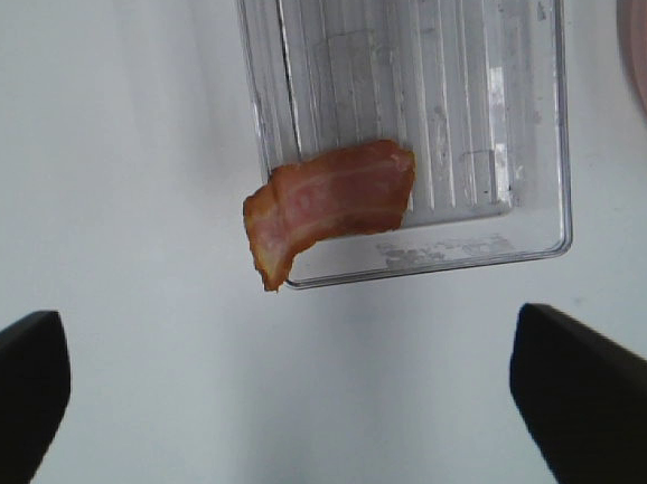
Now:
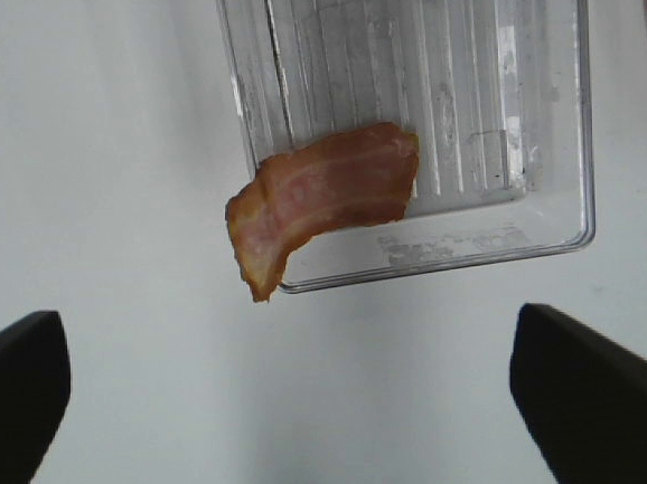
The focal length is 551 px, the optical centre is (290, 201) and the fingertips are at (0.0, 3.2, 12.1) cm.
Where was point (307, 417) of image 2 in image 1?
[303, 416]
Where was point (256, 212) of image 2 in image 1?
[269, 212]
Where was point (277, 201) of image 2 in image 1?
[285, 206]
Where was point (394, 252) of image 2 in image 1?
[391, 256]
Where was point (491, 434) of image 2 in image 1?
[484, 434]
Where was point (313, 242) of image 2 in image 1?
[317, 246]
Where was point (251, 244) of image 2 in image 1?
[264, 238]
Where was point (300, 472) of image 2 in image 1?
[294, 473]
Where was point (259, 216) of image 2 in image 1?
[271, 215]
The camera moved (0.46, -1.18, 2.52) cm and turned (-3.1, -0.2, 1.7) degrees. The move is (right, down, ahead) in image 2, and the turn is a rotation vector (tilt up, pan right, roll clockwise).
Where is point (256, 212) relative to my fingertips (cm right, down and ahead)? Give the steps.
In image 1: (269, 212)
Lens distortion: small
Without the rotation = (269, 212) rotated by (3.1, 0.2, -1.7) degrees = (271, 183)
Parallax in y = 183 − 212 = -29 px
Pixels from centre = 183 − 201 = -18 px
Depth = (focal length × move down − pixels from centre × move ahead) / parallax = (551 × (-1.18) − (-18) × 2.52) / (-29) = (-650.18 − (-45.36)) / (-29) = -604.82 / (-29) = 20.9 cm
Right of the camera = (x − centre x) × depth / focal length = (256 − 290) × 20.9 / 551 = -1.3 cm
Down from the camera = (y − centre y) × depth / focal length = (212 − 201) × 20.9 / 551 = 0.4 cm
From the fingertips = (right, down, depth) − fingertips = (-1.3, 0.4, 20.9) − (0.0, 3.2, 12.1) = (-1.3, -2.8, 8.8) cm
Between the fingers? no
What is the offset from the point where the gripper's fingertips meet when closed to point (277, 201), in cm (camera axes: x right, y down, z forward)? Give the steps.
In image 1: (285, 206)
Lens distortion: small
Without the rotation = (285, 206) rotated by (3.1, 0.2, -1.7) degrees = (287, 176)
Parallax in y = 176 − 201 = -25 px
Pixels from centre = 176 − 201 = -25 px
Depth = (focal length × move down − pixels from centre × move ahead) / parallax = (551 × (-1.18) − (-25) × 2.52) / (-25) = (-650.18 − (-63)) / (-25) = -587.18 / (-25) = 23.5 cm
Right of the camera = (x − centre x) × depth / focal length = (277 − 290) × 23.5 / 551 = -0.6 cm
Down from the camera = (y − centre y) × depth / focal length = (201 − 201) × 23.5 / 551 = 0.0 cm
From the fingertips = (right, down, depth) − fingertips = (-0.6, 0.0, 23.5) − (0.0, 3.2, 12.1) = (-0.6, -3.2, 11.4) cm
Between the fingers? no
